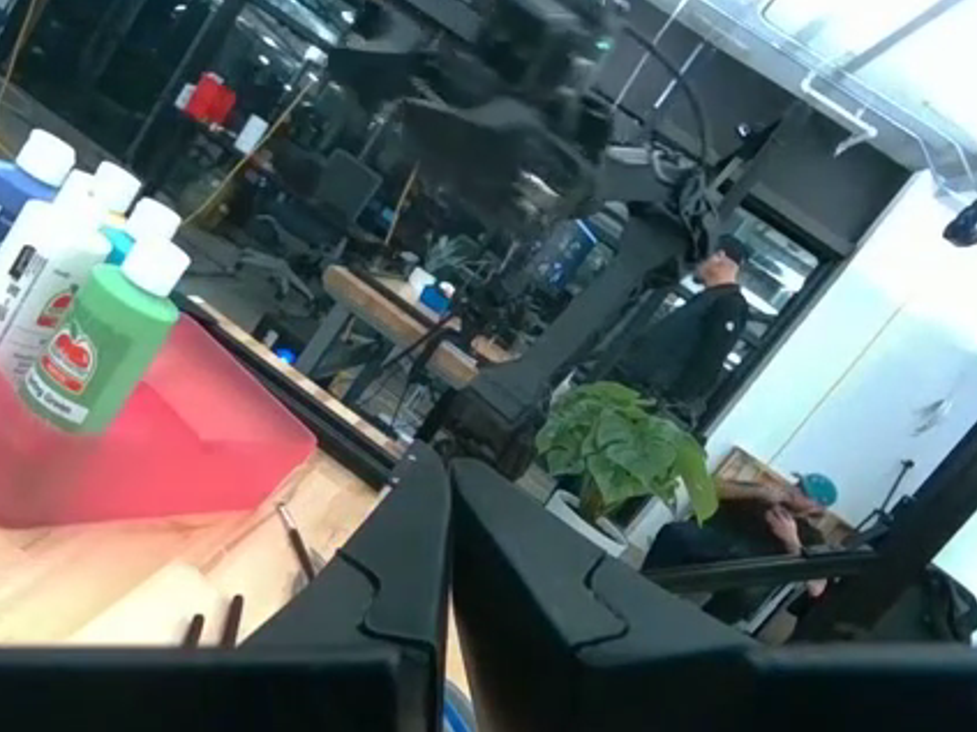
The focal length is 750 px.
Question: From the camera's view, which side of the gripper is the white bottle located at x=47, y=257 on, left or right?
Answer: left

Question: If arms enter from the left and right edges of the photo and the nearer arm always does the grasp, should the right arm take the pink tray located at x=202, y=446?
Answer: no

